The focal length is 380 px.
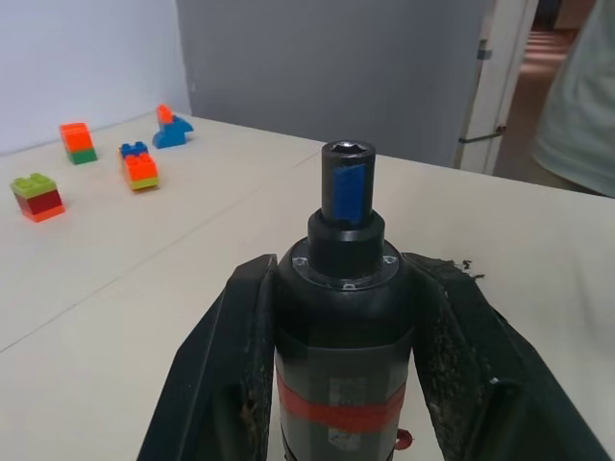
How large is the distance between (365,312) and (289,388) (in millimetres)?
30

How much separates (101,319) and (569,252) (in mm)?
387

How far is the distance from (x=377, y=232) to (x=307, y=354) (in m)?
0.029

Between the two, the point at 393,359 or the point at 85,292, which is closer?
the point at 393,359

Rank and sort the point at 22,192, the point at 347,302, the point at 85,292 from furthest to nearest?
the point at 22,192, the point at 85,292, the point at 347,302

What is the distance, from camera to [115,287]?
29.0 centimetres

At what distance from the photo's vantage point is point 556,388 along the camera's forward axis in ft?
0.200

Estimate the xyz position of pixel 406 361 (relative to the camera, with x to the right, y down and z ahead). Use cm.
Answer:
(2.3, 3.0, 8.6)

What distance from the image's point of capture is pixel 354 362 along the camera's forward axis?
78 millimetres

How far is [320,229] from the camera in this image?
78 millimetres

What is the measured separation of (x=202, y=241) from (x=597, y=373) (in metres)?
0.306

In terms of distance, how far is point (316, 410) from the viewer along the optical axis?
8.6 cm

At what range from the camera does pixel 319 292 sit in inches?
3.06

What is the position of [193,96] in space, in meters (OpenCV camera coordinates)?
(-0.234, -0.280, 0.775)

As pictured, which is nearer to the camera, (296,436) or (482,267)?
(296,436)

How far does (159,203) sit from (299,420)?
36.2 cm

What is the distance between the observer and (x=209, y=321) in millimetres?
70

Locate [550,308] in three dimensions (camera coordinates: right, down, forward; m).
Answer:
(0.178, 0.056, 0.275)

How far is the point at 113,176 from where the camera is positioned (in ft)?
1.529

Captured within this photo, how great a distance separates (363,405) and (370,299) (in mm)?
27

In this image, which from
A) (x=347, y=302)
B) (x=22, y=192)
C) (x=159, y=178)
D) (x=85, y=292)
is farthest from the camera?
(x=159, y=178)

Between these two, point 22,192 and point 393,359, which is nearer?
point 393,359

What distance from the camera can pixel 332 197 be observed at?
75mm
